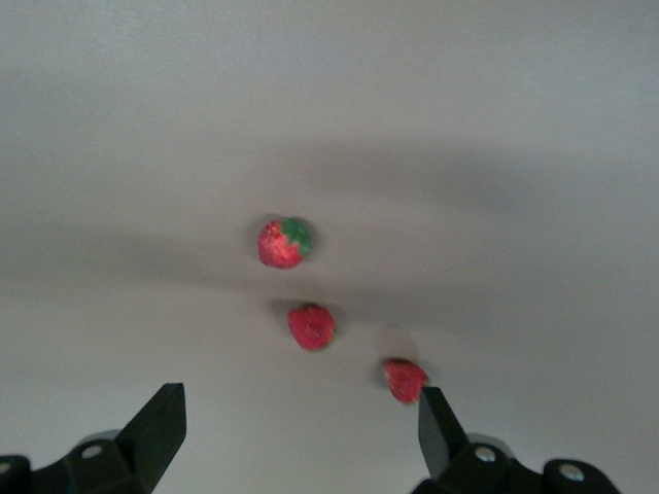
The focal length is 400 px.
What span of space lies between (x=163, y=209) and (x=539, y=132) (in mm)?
250

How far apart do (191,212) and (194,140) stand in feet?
0.156

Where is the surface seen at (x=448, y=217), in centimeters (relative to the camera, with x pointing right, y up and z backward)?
(8.0, 2.1, -27.4)

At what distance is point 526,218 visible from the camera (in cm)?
27.6

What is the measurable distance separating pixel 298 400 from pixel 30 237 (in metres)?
0.229

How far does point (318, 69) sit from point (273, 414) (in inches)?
10.51

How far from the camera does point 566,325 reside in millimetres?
311

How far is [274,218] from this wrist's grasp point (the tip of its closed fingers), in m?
0.136

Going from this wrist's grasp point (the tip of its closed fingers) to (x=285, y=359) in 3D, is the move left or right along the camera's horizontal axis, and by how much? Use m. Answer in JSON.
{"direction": "left", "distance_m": 0.026}

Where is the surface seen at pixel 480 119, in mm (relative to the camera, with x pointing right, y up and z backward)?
(93, 81, -250)

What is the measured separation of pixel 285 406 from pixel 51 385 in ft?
0.608

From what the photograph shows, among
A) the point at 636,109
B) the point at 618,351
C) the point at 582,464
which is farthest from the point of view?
the point at 618,351

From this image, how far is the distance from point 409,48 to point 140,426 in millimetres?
230

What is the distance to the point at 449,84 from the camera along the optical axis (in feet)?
0.791

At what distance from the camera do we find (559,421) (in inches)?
13.70

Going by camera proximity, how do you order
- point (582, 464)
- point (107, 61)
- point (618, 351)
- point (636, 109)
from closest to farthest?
1. point (582, 464)
2. point (107, 61)
3. point (636, 109)
4. point (618, 351)

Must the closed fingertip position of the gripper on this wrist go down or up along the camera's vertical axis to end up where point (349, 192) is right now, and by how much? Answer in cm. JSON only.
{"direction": "up", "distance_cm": 9.7}

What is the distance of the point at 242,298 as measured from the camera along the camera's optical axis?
29.1 cm

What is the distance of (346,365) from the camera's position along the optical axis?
317 millimetres

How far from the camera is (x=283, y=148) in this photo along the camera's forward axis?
25.2 cm

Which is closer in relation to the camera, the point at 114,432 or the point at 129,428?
the point at 129,428

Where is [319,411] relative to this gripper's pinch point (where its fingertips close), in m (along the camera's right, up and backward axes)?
(0.000, -0.077, -0.169)

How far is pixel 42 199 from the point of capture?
0.257 meters

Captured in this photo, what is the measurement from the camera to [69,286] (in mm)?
281

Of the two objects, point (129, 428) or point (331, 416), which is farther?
point (331, 416)

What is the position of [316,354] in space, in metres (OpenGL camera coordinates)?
(-0.012, -0.083, -0.312)

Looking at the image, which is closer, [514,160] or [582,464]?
[582,464]
